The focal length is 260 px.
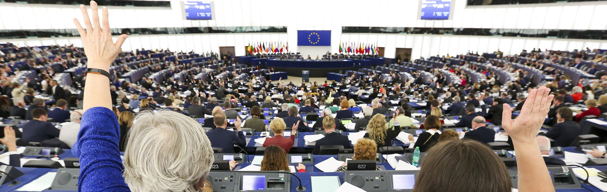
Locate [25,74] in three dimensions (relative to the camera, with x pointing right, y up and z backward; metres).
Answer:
(-11.88, 0.92, -11.23)

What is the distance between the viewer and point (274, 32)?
3225 centimetres

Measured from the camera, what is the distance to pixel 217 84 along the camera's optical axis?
642 inches

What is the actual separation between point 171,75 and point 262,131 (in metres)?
13.3

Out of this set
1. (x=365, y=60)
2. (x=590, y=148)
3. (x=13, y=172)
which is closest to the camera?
(x=13, y=172)

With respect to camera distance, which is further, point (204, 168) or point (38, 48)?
point (38, 48)

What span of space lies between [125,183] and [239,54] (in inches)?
1306

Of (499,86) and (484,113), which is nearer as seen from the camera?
(484,113)

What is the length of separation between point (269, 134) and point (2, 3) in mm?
26037

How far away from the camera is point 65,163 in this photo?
2896mm

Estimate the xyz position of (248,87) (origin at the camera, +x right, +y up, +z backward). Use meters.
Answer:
(-3.40, 0.52, -16.41)

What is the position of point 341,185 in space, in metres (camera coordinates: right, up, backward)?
(0.37, -0.87, -2.56)

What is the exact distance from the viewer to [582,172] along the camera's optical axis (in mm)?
2910

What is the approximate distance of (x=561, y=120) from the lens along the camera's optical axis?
16.4 feet

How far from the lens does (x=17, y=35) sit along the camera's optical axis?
1912 centimetres

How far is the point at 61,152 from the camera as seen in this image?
12.7 ft

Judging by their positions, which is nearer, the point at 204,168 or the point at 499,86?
the point at 204,168

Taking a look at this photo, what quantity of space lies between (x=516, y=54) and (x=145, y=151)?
27.4 metres

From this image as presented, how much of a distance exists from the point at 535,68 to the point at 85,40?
20.1 metres

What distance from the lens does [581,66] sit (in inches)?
539

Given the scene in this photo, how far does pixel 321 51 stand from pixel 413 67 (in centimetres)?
1103

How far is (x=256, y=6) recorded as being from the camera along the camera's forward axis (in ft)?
103

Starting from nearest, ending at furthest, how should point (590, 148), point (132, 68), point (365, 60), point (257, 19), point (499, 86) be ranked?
point (590, 148) → point (499, 86) → point (132, 68) → point (365, 60) → point (257, 19)
